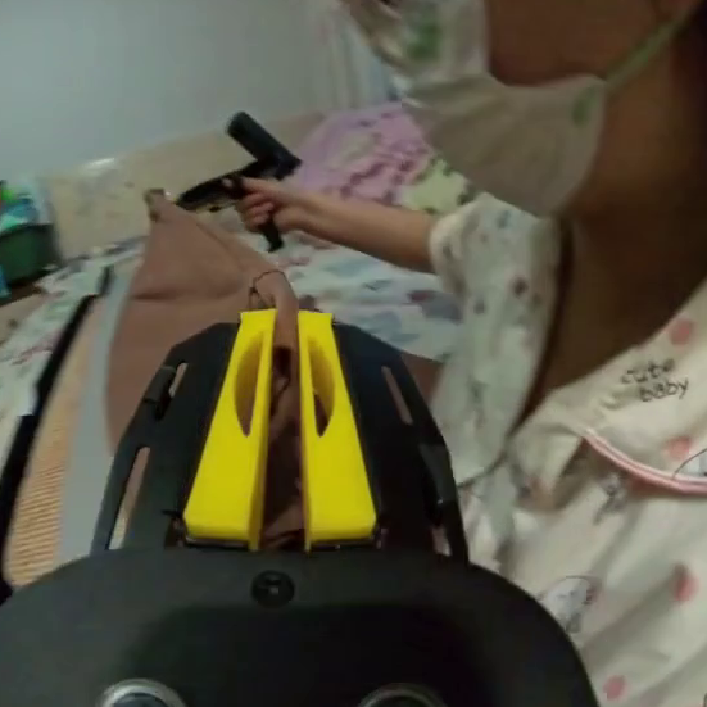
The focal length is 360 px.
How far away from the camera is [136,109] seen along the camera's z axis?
2109 millimetres

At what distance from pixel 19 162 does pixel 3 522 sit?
3143 mm

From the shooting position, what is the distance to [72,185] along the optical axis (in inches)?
82.74

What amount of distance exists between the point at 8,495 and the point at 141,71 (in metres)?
3.186

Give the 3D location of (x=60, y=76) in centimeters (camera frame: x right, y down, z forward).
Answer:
(-222.3, -215.7, 163.1)

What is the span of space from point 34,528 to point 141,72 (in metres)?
3.243

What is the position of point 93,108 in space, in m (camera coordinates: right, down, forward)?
(-2.012, -1.932, 1.914)

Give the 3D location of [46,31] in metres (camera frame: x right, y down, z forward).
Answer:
(-2.301, -2.506, 1.353)

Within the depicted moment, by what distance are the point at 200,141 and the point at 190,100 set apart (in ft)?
1.232

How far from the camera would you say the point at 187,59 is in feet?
6.899

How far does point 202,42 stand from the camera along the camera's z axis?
6.834 ft

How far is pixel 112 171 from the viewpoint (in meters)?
2.240

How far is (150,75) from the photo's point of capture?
202.1cm

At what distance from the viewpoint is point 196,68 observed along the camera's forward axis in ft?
7.151

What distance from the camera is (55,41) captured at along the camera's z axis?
1446mm

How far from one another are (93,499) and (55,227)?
9.860 ft

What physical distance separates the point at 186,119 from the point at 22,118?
4.713ft

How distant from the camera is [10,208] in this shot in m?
1.690
